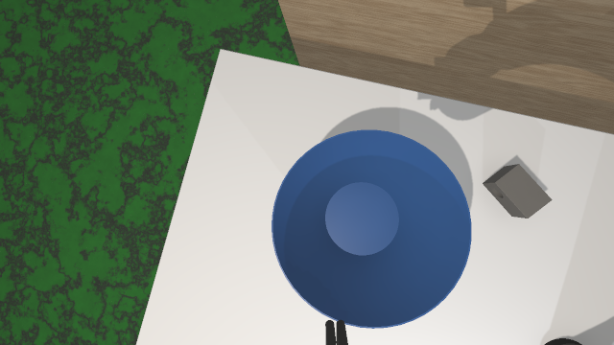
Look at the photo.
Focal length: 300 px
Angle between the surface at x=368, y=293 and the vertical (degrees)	26
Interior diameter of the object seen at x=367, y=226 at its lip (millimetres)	255
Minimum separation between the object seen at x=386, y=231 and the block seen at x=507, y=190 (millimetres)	115
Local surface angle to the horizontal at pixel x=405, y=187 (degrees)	63
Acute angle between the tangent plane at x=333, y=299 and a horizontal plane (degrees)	66
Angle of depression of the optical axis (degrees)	82
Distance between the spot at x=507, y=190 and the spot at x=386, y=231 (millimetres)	198
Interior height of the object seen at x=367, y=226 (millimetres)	134
